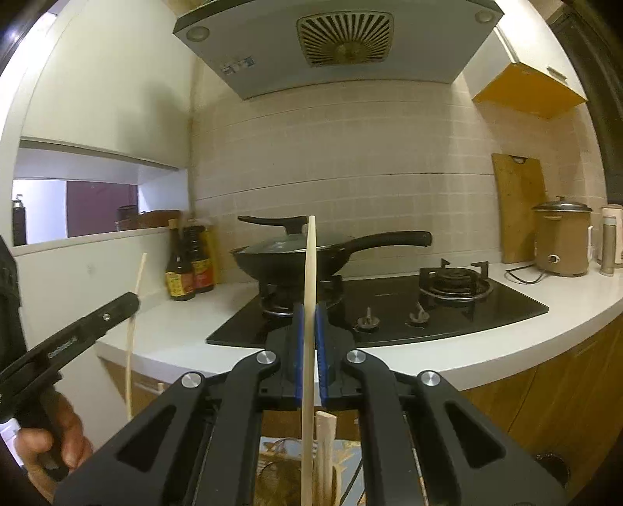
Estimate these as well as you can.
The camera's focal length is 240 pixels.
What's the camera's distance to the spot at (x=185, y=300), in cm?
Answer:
Approx. 71.8 cm.
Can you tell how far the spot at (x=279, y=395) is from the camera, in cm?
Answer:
Approx. 6.6 cm.
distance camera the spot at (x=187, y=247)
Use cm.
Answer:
Approx. 77.1 cm.
